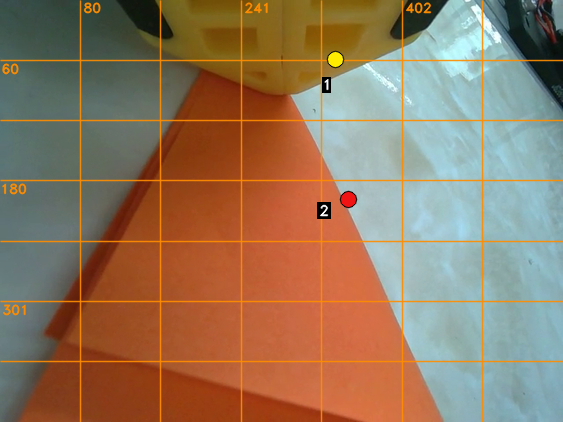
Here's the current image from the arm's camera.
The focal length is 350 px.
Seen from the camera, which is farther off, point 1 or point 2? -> The farther one is point 2.
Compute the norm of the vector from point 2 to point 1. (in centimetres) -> That's roughly 4.0 cm.
